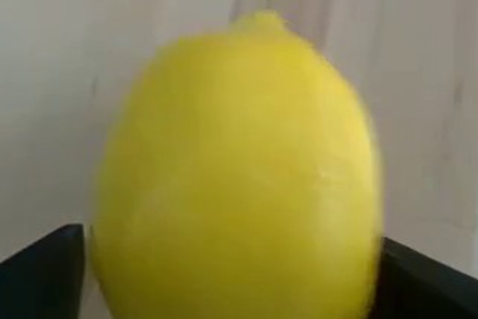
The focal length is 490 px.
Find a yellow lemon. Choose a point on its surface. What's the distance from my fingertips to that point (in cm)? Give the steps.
Where the fingertips would meet: at (225, 255), depth: about 10.9 cm
Yellow lemon: at (237, 203), depth: about 7.4 cm
Forward = object depth - fingertip depth = 7.4 - 10.9 = -3.5 cm
Right of the fingertips: about -0.2 cm
Down from the fingertips: about -1.4 cm
Total distance = sqrt(forward^2 + right^2 + down^2) = sqrt((-3.5)^2 + (-0.2)^2 + (-1.4)^2) = 3.8 cm
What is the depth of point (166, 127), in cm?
8.0
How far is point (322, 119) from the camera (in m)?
0.076
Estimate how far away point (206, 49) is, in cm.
8.3
